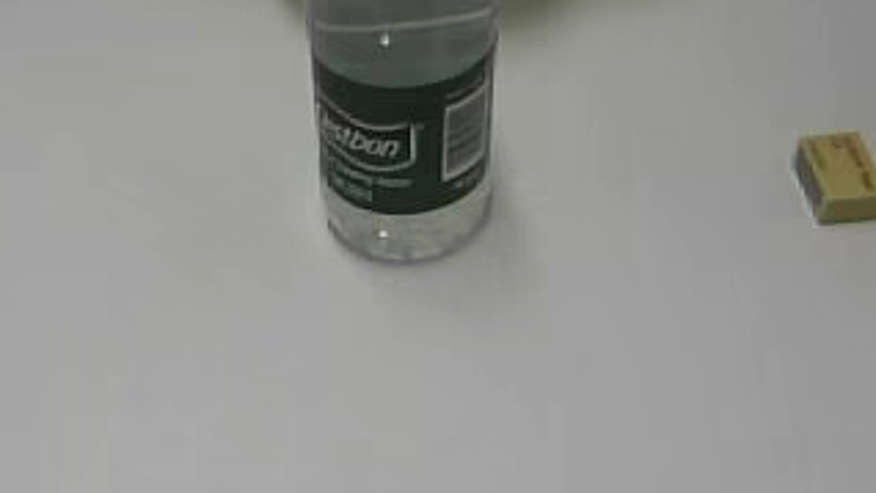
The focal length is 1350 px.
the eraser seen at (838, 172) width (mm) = 25
